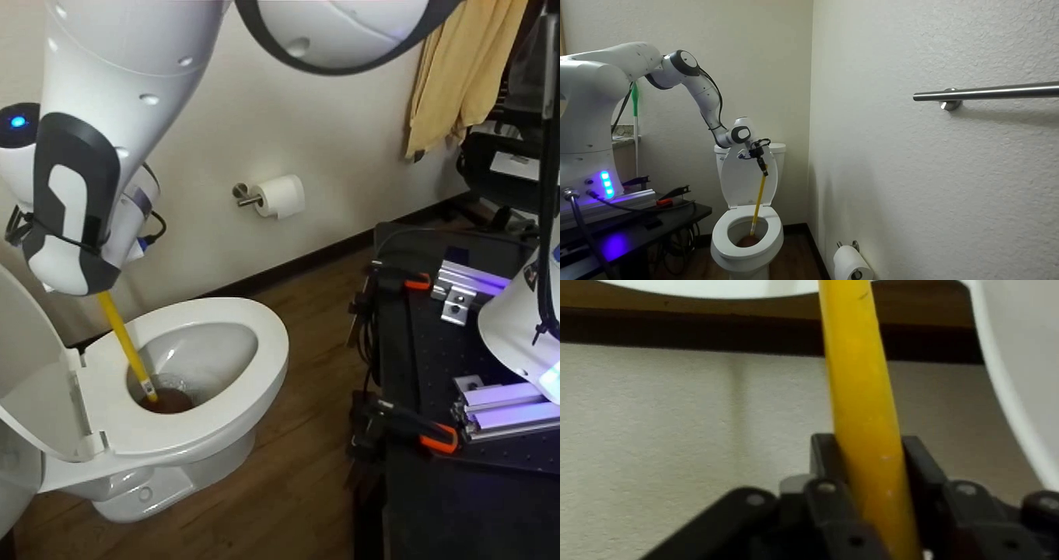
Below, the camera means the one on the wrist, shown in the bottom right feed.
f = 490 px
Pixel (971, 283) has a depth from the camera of 36.9 centimeters.
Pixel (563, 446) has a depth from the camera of 65.0 centimeters.
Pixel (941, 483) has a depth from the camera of 13.6 centimeters.
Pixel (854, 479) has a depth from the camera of 14.5 centimeters.
